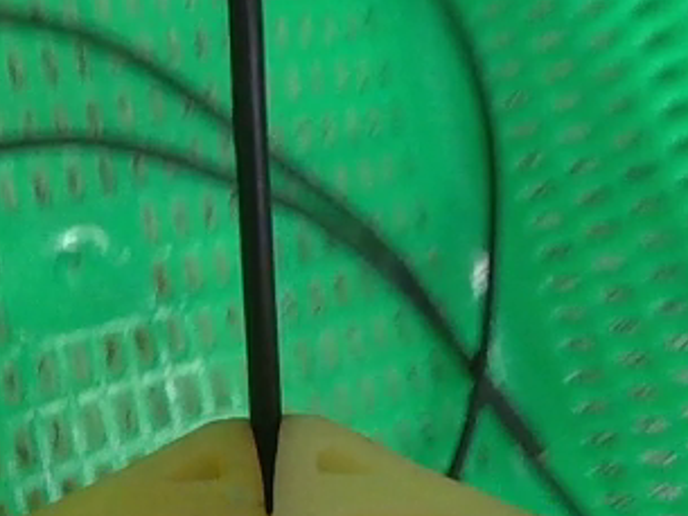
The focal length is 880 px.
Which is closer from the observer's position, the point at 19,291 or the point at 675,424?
the point at 19,291

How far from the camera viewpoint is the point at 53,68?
0.165 metres

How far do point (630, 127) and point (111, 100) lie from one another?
0.107 meters

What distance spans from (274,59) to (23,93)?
2.16 inches

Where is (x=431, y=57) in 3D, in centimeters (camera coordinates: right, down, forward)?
(2.0, -4.7, 20.5)

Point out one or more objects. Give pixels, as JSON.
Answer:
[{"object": "black cables", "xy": [249, 190]}]

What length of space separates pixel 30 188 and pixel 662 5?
0.422 ft

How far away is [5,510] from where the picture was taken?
0.522 feet

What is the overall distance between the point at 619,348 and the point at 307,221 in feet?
0.239

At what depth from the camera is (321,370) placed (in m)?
0.192

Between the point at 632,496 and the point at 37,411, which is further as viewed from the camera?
the point at 632,496

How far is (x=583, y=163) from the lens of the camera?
195mm

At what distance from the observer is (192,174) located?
7.05 inches

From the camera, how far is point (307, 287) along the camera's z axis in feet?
0.625

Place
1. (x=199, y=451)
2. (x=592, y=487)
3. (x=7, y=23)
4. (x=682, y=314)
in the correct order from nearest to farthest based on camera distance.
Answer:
(x=199, y=451), (x=7, y=23), (x=682, y=314), (x=592, y=487)

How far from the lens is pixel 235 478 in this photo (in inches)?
3.17

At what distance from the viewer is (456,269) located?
8.09 inches

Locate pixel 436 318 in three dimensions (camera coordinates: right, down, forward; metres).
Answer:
(0.020, 0.013, 0.202)
